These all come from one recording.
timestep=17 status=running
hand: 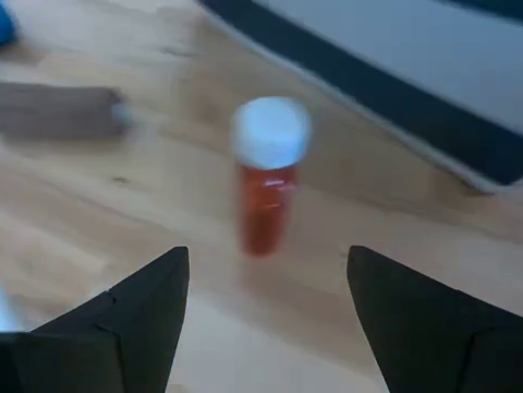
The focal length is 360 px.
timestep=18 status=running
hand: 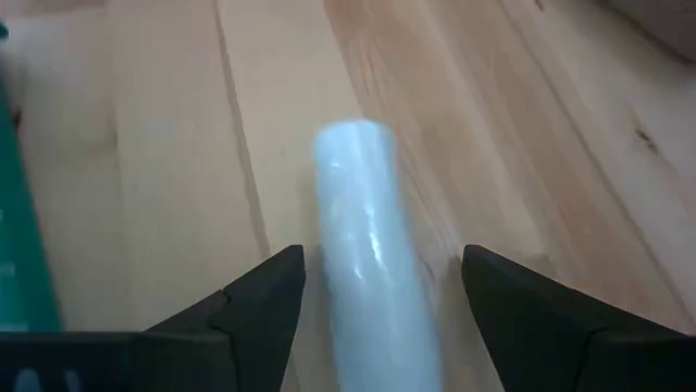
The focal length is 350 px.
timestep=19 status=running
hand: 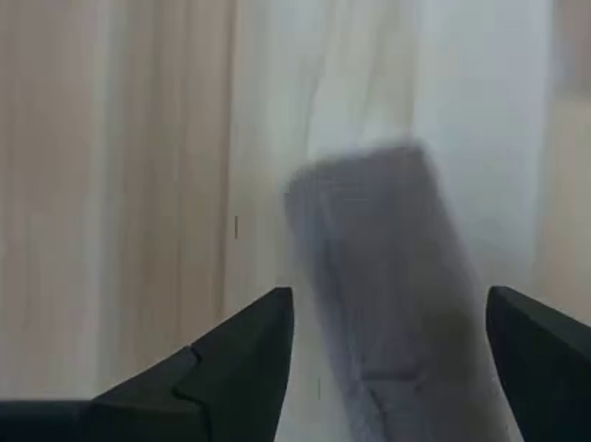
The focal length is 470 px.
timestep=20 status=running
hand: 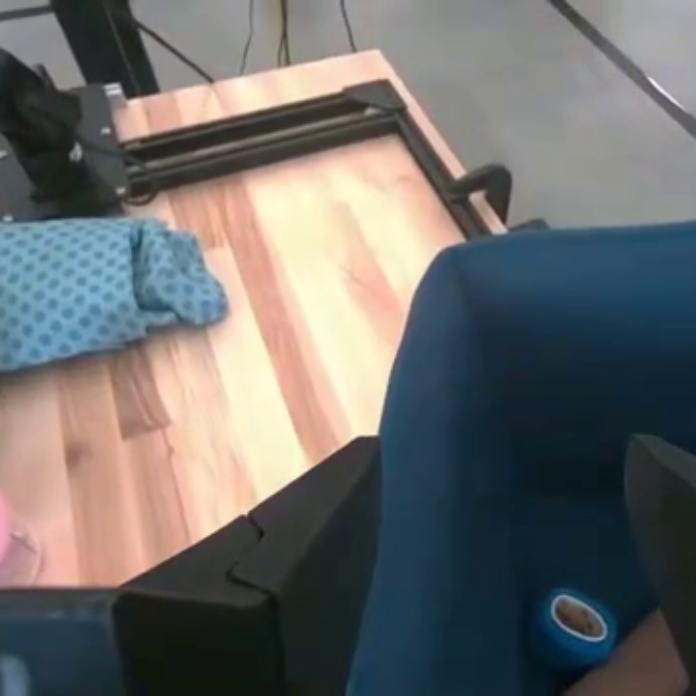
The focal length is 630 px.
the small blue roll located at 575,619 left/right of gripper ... right
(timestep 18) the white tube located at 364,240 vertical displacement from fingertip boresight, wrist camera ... up: 0.4 inches
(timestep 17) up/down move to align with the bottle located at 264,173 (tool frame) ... up: 0.4 inches
